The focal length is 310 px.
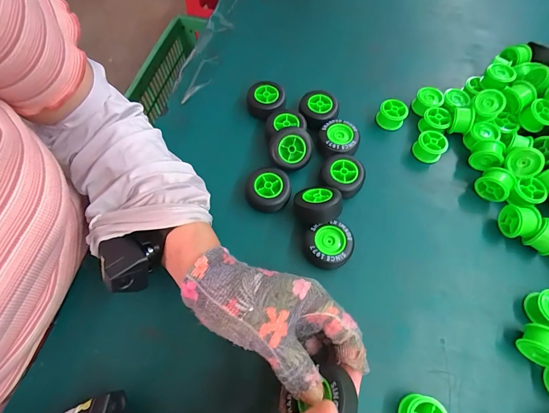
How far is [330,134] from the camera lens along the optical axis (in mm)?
376

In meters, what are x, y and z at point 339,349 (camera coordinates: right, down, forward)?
(0.049, 0.108, 0.236)

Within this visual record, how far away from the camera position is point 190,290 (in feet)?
0.771

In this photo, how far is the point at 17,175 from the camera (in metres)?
0.212

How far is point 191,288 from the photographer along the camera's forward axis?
23.4 centimetres

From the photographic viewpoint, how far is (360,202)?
0.363 metres

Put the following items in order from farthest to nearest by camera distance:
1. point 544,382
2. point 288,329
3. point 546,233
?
point 546,233
point 544,382
point 288,329

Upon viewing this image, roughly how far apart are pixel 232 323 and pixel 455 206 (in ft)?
0.946

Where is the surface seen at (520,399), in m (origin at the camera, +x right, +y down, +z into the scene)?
(0.217, 0.170, 0.276)

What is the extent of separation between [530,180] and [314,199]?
0.807ft

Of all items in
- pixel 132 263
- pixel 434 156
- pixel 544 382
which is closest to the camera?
pixel 132 263

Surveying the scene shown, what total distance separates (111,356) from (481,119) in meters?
0.479

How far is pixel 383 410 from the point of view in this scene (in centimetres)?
27.3

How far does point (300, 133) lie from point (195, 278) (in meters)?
0.202

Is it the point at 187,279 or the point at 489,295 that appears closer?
the point at 187,279

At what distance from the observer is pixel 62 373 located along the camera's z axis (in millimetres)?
277

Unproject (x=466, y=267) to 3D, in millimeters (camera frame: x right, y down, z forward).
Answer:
(199, 63, 324)

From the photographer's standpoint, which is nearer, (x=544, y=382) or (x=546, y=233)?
(x=544, y=382)

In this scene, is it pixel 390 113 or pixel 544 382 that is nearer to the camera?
pixel 544 382

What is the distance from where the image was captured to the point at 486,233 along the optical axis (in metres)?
0.347

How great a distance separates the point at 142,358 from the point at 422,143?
0.380m

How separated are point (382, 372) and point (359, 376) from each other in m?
0.078

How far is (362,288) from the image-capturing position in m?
0.319
